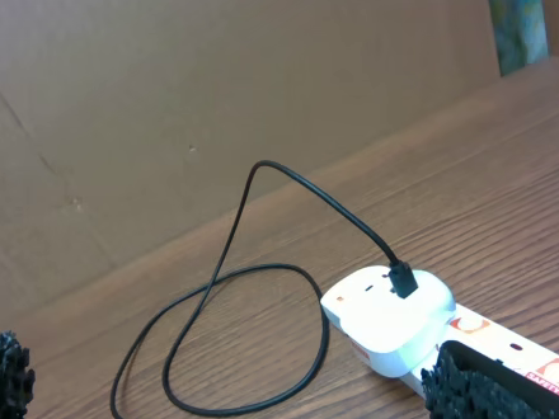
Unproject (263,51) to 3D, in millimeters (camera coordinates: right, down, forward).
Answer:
(-23, -219, 569)

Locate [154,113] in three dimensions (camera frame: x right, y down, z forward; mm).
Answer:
(-177, -135, 566)

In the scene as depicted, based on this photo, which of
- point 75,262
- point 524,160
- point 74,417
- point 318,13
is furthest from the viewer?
point 75,262

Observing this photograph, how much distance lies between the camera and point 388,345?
0.826 ft

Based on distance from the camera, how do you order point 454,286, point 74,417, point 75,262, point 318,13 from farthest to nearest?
point 75,262 → point 318,13 → point 74,417 → point 454,286

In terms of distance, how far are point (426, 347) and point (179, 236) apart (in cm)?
45.4

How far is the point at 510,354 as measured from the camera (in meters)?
0.247

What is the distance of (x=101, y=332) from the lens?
487 mm

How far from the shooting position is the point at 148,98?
0.556m

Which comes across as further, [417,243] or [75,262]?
[75,262]

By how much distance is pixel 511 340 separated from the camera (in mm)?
257

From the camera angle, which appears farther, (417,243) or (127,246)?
(127,246)

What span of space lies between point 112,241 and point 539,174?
1.806 feet

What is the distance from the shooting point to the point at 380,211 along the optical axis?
0.477m

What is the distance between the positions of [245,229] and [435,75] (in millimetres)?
365

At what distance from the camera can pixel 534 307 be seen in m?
0.300

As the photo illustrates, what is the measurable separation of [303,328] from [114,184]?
372 mm

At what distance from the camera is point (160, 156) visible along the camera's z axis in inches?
23.15

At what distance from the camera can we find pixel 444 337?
0.858ft

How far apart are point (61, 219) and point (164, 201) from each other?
0.512 ft

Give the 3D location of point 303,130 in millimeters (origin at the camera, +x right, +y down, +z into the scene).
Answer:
(33, -118, 621)

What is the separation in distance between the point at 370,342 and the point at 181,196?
0.423 m

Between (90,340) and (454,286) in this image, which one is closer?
(454,286)
